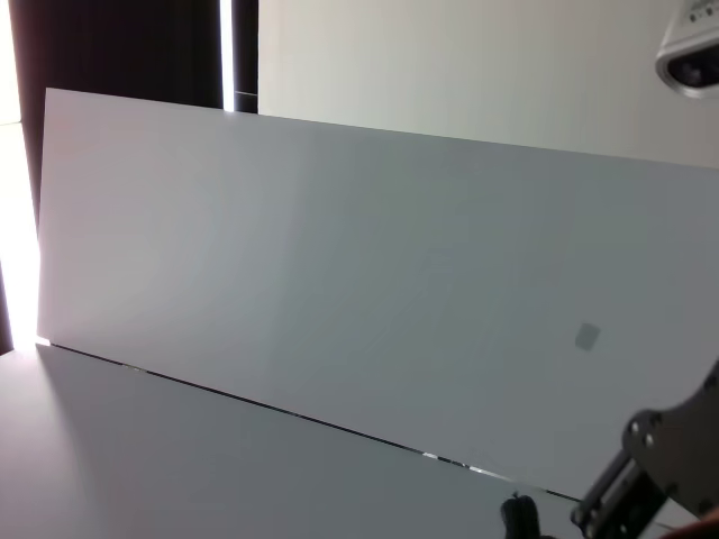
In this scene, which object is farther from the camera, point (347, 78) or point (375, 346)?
point (347, 78)

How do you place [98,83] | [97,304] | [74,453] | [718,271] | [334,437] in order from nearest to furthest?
1. [718,271]
2. [74,453]
3. [334,437]
4. [97,304]
5. [98,83]

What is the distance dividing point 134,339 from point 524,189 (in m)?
0.600

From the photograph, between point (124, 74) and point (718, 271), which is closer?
point (718, 271)

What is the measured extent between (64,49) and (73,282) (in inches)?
75.29

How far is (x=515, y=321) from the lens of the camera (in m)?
0.802

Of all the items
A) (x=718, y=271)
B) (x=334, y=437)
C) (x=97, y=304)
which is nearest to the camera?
(x=718, y=271)

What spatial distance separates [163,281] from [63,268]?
0.578ft

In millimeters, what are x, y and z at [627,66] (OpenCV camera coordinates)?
(748, -562, 1879)

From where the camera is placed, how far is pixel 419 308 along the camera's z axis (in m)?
0.842

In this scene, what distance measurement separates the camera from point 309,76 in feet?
7.397

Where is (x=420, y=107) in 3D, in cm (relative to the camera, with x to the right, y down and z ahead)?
(21.3, -51.5, 212.6)

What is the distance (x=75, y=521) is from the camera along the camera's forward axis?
0.698 metres

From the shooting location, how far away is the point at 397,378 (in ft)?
2.852

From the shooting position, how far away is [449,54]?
2.059m

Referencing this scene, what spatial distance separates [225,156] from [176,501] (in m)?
0.431

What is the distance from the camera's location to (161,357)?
1002 mm

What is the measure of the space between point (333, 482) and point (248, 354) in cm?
23.0

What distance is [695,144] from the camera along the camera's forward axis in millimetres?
1852

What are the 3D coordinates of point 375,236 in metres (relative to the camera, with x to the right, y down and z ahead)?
(0.029, -0.046, 0.847)

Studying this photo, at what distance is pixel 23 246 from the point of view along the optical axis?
2.551 metres

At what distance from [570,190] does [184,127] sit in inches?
19.67

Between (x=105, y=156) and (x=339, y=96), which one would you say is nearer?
(x=105, y=156)
